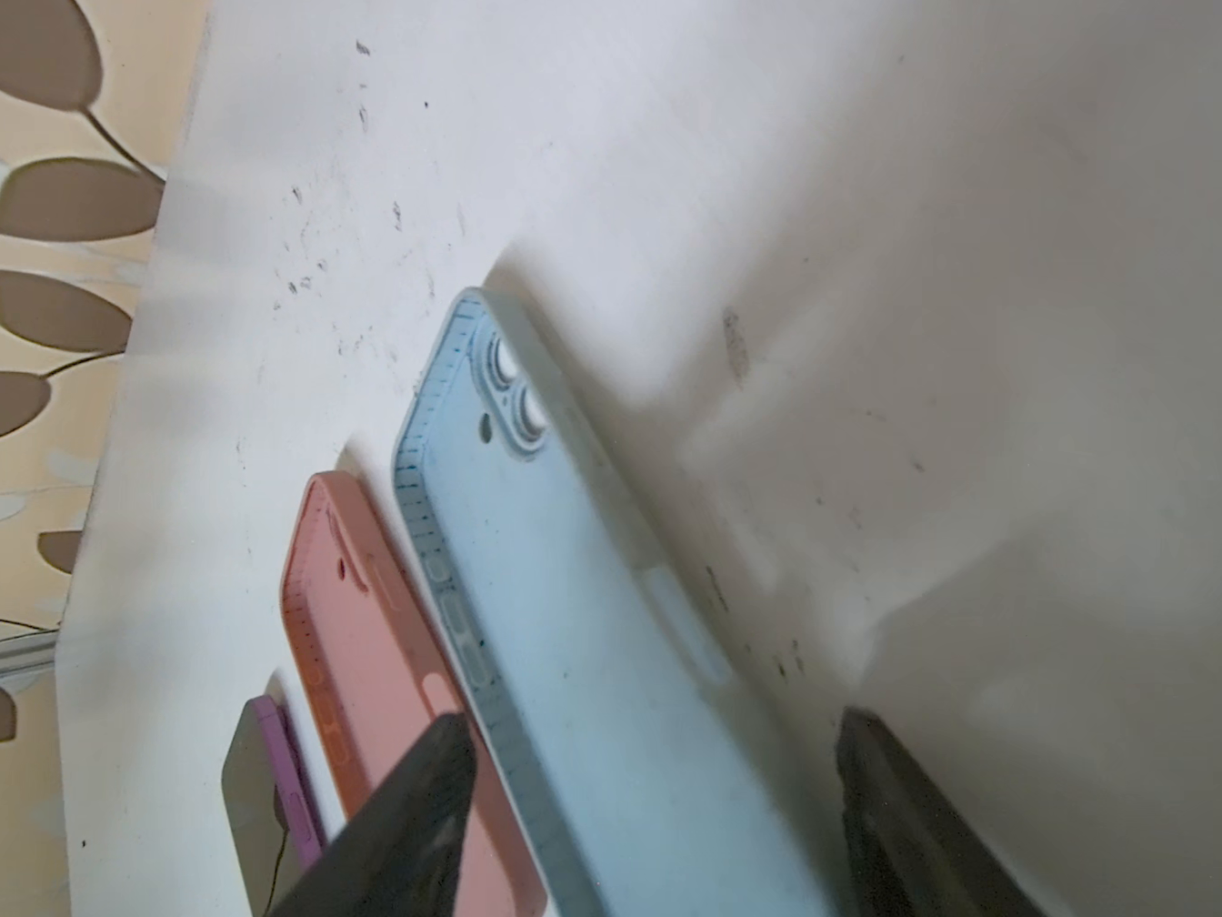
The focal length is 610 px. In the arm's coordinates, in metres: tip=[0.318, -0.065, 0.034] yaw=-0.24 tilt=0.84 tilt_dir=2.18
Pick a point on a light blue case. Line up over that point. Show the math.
Light blue case: pixel (670, 821)
Going straight down, the gripper lands at: (729, 703)
Error right in the image ≈ -0.015 m
Error up in the image ≈ -0.026 m
Image right, in the arm's axes = (cos(yaw), sin(yaw)) = (cos(-0.24), sin(-0.24)) = (0.971, -0.238)
Image up, in the arm's axes = (-sin(yaw), cos(yaw)) = (0.238, 0.971)
Move = error right × image right + error up × image up = -0.015 × (0.971, -0.238) + (-0.026) × (0.238, 0.971) = (-0.021, -0.022) m
New position = tip + move = (0.318, -0.065) + (-0.021, -0.022) = (0.297, -0.087) m
Length of the move = √((-0.021)² + (-0.022)²) = 0.030 m
Lined up already (within 0.02 m)? 0.030 ≥ 0.02, so no
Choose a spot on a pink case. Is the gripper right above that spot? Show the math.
Pink case: pixel (379, 681)
Going straight down, the gripper lands at: (729, 703)
Error right in the image ≈ -0.139 m
Error up in the image ≈ -0.031 m (measured in the arm's xy plane; from this camera angle, the point appears above the landing spot)
Image right, in the arm's axes = (cos(yaw), sin(yaw)) = (cos(-0.24), sin(-0.24)) = (0.971, -0.238)
Image up, in the arm's axes = (-sin(yaw), cos(yaw)) = (0.238, 0.971)
Move = error right × image right + error up × image up = -0.139 × (0.971, -0.238) + (-0.031) × (0.238, 0.971) = (-0.142, 0.003) m
New position = tip + move = (0.318, -0.065) + (-0.142, 0.003) = (0.176, -0.062) m
Length of the move = √((-0.142)² + 0.003²) = 0.142 m
Lined up (within 0.02 m)? 0.142 ≥ 0.02, so no
